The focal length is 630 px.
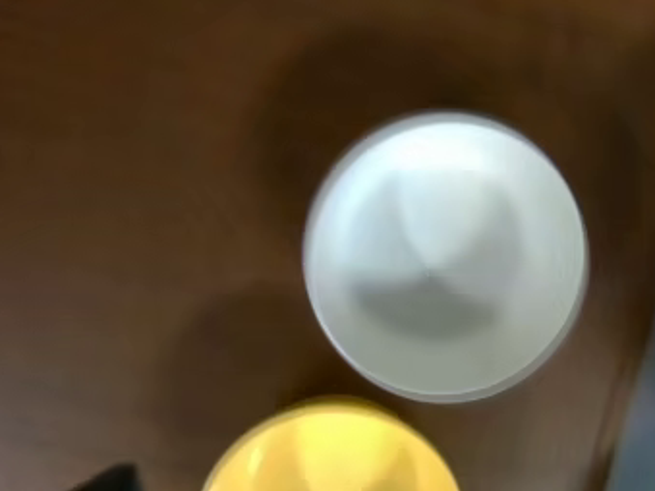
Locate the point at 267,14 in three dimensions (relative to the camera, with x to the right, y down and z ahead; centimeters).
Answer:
(-2.6, -10.6, 30.2)

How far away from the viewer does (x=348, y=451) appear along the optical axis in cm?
32.1

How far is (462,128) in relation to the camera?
268mm

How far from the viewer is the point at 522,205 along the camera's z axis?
29.5 centimetres

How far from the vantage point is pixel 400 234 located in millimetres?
309

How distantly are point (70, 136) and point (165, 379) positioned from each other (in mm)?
123

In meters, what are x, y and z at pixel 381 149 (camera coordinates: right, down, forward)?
(0.025, -0.043, 0.286)

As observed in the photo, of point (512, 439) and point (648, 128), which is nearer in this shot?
point (648, 128)

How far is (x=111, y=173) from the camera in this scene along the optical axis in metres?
0.314

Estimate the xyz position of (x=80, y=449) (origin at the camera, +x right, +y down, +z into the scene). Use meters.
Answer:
(-0.121, 0.102, 0.331)

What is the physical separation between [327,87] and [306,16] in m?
0.033

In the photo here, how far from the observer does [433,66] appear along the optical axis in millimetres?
299

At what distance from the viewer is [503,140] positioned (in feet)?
0.863

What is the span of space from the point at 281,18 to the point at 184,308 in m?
0.145

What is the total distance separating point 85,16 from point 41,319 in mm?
143

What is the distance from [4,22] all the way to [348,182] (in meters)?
0.168

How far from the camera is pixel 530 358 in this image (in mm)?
278

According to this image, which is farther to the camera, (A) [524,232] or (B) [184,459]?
(B) [184,459]

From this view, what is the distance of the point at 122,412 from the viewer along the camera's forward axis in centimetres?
32.7

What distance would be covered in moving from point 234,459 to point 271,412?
29 millimetres
